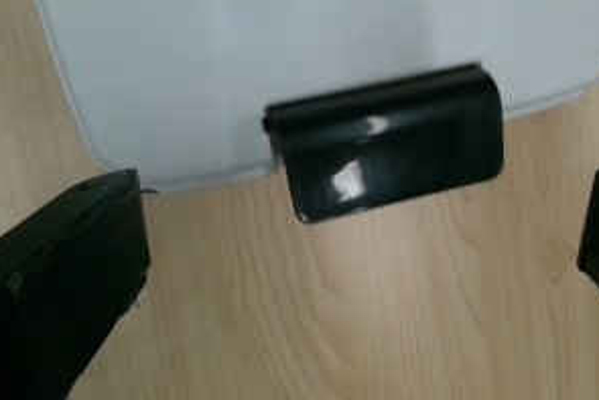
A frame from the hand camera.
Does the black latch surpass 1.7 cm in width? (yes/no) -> Yes
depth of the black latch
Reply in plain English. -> 12.7 cm from the camera.
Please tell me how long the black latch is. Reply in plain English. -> Approximately 6.6 cm.
